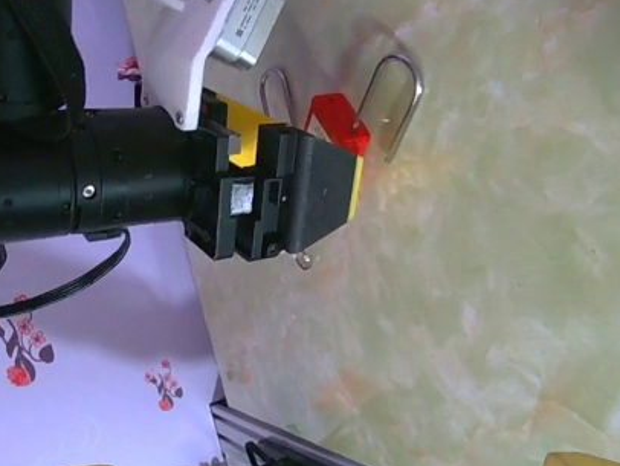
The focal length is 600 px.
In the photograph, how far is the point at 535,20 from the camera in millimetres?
223

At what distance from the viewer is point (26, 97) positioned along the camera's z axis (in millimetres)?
219

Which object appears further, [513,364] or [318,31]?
[318,31]

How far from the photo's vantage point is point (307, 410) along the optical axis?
518mm

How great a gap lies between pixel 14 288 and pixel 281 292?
451mm

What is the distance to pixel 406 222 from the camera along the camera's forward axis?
0.32 meters

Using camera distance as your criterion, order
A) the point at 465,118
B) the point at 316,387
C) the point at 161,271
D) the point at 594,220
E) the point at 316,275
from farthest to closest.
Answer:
1. the point at 161,271
2. the point at 316,387
3. the point at 316,275
4. the point at 465,118
5. the point at 594,220

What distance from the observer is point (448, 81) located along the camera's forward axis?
0.893 feet

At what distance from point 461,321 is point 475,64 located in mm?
125

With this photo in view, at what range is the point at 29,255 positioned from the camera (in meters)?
0.79

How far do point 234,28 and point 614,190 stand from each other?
0.552 feet

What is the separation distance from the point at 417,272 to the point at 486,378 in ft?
0.22

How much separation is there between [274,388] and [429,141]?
369 mm

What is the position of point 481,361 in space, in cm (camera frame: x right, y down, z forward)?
(8.5, 6.4, 29.2)

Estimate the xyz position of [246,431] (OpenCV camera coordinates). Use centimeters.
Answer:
(-7.6, 23.9, 70.9)

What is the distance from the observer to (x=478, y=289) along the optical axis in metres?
0.28

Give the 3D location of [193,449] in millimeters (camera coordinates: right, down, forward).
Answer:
(-166, 309, 837)

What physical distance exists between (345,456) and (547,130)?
327 millimetres

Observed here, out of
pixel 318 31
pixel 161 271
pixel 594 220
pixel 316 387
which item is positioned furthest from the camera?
pixel 161 271

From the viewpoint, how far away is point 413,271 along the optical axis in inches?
12.97

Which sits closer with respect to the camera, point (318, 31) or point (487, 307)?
point (487, 307)

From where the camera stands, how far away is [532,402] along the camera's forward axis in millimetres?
266

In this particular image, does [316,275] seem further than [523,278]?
Yes
